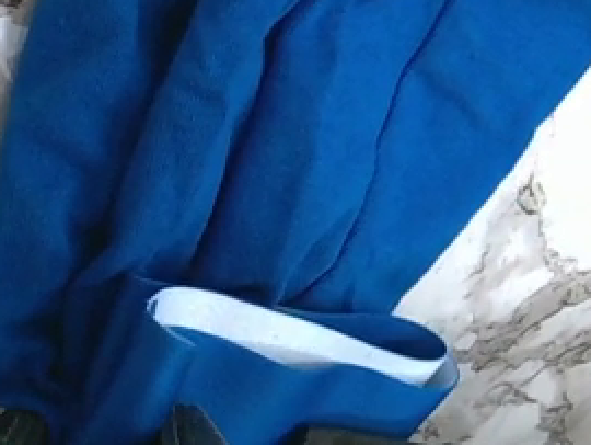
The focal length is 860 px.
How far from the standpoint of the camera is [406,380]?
0.171 metres

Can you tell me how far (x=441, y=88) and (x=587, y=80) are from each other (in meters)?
0.070

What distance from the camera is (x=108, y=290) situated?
0.444 ft

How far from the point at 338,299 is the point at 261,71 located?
0.050 m

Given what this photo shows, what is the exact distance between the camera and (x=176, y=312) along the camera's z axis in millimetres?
136

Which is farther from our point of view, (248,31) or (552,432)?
(552,432)

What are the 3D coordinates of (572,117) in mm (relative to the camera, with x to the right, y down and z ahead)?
(66, -25, 228)

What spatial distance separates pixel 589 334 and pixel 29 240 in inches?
8.19

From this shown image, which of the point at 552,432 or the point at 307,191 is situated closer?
the point at 307,191

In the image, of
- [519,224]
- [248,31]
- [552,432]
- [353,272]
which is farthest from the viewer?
[552,432]

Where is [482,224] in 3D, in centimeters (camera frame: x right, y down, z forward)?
(4.5, 0.1, 22.2)

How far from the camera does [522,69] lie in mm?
179

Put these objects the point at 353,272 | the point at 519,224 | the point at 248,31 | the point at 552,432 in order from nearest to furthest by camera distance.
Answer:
the point at 248,31, the point at 353,272, the point at 519,224, the point at 552,432

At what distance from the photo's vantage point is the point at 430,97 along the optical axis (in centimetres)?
17.0

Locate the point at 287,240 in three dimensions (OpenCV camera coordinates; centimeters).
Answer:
(-0.2, 0.3, 14.9)

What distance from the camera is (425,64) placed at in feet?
0.548

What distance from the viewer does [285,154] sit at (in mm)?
145

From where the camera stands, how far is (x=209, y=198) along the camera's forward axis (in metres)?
0.139

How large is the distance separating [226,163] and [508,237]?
11.1 centimetres

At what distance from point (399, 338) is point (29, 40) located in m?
0.094

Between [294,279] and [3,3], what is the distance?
0.225ft

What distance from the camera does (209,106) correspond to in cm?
13.3
